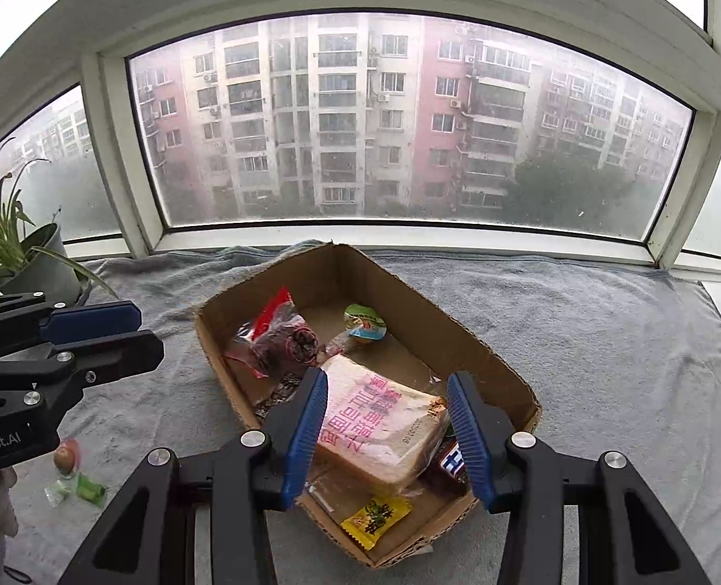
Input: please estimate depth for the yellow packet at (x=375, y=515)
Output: About 182 millimeters
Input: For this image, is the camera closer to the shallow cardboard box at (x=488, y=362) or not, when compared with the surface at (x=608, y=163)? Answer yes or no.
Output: Yes
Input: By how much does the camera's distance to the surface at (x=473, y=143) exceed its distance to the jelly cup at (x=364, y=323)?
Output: About 60 millimeters
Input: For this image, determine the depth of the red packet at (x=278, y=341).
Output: About 248 millimeters
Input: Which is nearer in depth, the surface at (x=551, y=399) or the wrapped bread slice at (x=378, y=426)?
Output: The wrapped bread slice at (x=378, y=426)
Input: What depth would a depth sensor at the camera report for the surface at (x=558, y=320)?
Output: About 327 millimeters
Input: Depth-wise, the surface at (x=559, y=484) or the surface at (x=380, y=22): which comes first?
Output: The surface at (x=559, y=484)
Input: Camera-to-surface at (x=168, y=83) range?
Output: About 294 millimeters
